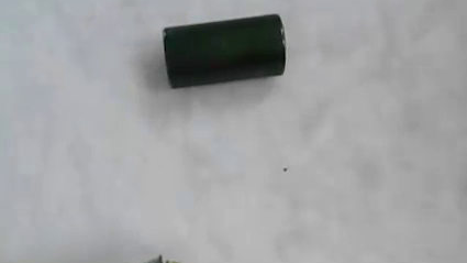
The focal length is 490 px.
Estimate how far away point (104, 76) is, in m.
0.155
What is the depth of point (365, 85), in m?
0.149
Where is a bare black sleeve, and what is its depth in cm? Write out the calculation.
Position in the image: (224, 50)
Edge pixels: (164, 59), (284, 44)
Span in pixels = sqrt((284 - 164)**2 + (59 - 44)**2) = 121 px
Real span ~ 3.4 cm
Depth = focal length * real span / span in pixels = 490 * 3.4 / 121 = 13.8 cm
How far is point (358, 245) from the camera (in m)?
0.140
